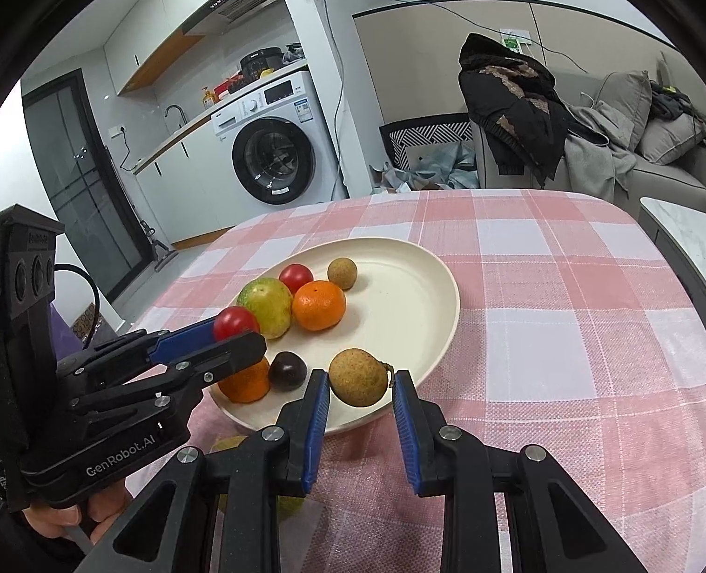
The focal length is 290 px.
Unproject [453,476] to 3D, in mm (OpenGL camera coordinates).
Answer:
(26, -49, -59)

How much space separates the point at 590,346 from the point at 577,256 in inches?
4.41

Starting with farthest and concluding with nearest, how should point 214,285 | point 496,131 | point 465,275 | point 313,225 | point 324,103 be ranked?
point 324,103, point 496,131, point 313,225, point 214,285, point 465,275

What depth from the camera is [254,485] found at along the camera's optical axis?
0.179ft

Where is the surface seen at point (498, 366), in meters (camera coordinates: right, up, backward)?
(0.091, -0.048, -0.156)

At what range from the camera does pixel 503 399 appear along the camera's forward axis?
13.8 cm

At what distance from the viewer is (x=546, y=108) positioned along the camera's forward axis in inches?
25.87

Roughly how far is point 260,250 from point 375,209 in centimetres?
17.4

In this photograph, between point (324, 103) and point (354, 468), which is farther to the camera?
point (324, 103)

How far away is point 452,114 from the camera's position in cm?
135.6

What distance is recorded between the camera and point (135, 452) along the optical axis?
6.7 cm

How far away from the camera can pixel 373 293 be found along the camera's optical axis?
23.9 cm

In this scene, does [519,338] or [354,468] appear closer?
[354,468]

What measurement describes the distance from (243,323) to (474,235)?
239mm

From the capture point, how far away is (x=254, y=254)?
1.294ft

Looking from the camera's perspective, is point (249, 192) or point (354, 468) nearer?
point (354, 468)

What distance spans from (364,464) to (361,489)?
15 millimetres

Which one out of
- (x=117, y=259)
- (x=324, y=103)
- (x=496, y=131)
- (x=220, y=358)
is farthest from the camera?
(x=117, y=259)

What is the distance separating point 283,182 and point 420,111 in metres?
0.899

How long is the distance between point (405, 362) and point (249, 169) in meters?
1.472

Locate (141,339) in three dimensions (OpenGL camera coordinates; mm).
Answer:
(-135, -30, -143)

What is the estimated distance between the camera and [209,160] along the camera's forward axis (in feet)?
4.957

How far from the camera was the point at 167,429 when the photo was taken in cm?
7.8
